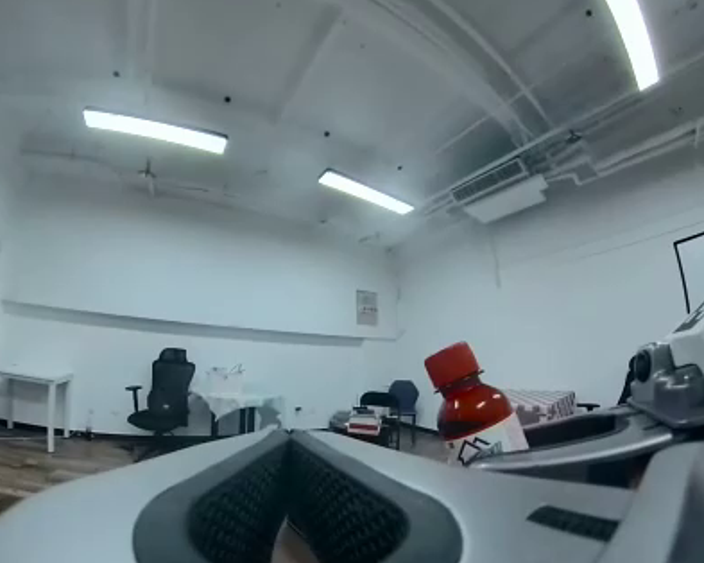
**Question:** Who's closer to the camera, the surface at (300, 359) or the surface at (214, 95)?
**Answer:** the surface at (214, 95)

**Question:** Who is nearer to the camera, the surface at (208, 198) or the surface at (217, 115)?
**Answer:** the surface at (217, 115)

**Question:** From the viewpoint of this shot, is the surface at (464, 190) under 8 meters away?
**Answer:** yes

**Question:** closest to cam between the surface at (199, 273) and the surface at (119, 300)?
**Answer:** the surface at (119, 300)

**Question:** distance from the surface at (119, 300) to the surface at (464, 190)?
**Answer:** 4.56 meters

